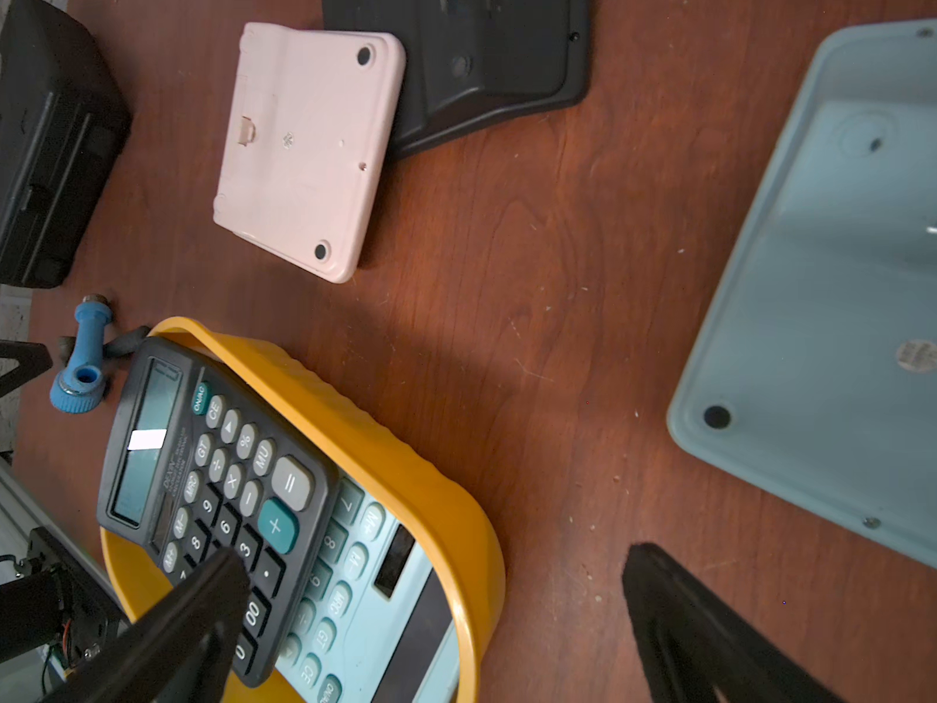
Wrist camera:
If the end effector travels 20 centimetres straight along where it's pointed, does it stop short of the calculator at column 214, row 474? Return JSON.
=> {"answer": false}
side-to-side offset of the calculator at column 214, row 474 from fingertips
[cm] Return JSON. Positive means right.
=> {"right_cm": -11.9}
